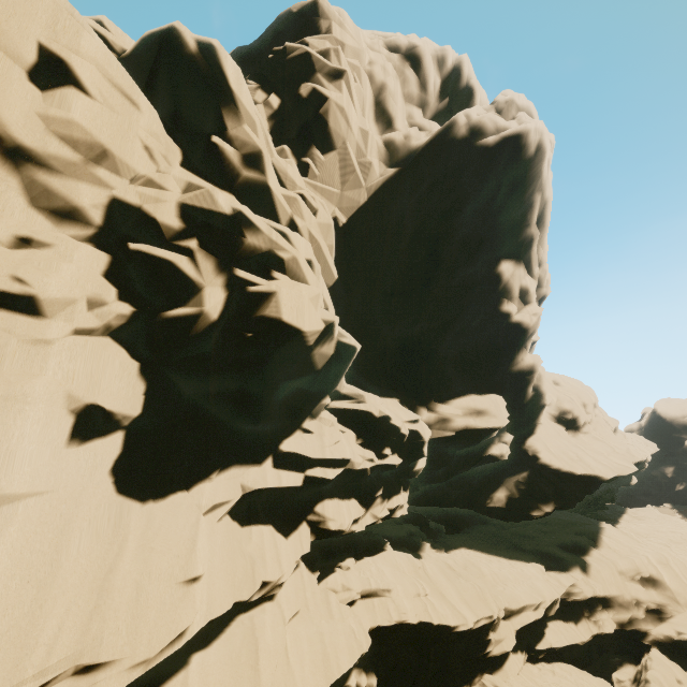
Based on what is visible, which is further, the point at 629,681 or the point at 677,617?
the point at 677,617

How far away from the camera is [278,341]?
9297mm

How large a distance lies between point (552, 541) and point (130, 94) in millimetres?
34946

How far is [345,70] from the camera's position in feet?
60.1

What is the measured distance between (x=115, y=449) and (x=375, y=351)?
1857 cm

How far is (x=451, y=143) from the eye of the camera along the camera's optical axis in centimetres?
2162

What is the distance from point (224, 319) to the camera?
953cm

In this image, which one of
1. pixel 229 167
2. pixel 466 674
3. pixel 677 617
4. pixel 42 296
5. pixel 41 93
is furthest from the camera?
pixel 677 617

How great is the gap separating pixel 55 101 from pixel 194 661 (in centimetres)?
1275

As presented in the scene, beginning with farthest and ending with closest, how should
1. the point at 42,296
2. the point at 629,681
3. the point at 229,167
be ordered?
the point at 629,681 > the point at 229,167 > the point at 42,296

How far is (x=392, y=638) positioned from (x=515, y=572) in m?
11.1

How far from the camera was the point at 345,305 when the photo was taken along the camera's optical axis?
21062 mm

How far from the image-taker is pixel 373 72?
2150 centimetres

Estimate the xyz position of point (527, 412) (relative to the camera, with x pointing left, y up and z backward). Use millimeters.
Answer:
(-15634, -5880, -29172)

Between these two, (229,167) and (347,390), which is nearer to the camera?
(229,167)

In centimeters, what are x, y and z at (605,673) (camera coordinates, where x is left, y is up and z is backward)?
(-1827, -2297, -2391)

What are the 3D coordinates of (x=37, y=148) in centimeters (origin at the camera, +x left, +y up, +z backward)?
(610, 388, -683)

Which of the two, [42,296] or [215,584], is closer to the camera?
[42,296]

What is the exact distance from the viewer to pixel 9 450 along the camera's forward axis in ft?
18.7

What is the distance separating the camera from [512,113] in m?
24.3

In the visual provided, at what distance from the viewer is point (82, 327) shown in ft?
23.8

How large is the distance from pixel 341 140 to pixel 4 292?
1695cm

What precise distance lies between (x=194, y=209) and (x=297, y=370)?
5.57 m
